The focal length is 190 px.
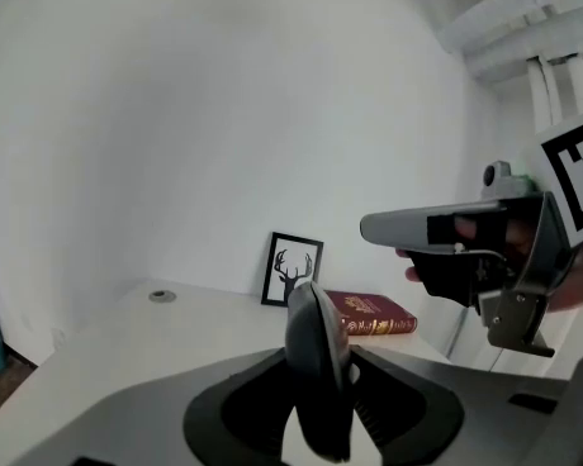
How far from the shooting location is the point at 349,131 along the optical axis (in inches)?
20.77

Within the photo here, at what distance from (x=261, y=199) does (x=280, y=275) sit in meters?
0.216

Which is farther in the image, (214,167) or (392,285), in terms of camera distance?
(392,285)

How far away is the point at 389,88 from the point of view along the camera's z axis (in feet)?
1.712

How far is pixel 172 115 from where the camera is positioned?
453 mm

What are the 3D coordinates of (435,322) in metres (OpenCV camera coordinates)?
(0.663, 0.412, 0.681)

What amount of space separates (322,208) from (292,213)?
0.090 m

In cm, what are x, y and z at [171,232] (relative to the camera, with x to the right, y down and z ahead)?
(-33.1, -0.6, 49.4)

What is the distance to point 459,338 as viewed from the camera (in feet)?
2.162

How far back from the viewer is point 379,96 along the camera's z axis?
523 mm

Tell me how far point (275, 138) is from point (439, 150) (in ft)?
1.986

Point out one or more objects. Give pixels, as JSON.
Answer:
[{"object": "mouse", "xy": [321, 365]}]

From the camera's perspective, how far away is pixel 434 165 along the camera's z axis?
58.1 centimetres

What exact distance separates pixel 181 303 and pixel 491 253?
21.34 inches

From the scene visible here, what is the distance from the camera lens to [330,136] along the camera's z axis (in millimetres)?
522

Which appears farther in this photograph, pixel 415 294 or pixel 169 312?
pixel 415 294

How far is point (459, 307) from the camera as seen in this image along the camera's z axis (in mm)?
697

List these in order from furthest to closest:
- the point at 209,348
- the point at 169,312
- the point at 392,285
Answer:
the point at 392,285 > the point at 169,312 > the point at 209,348
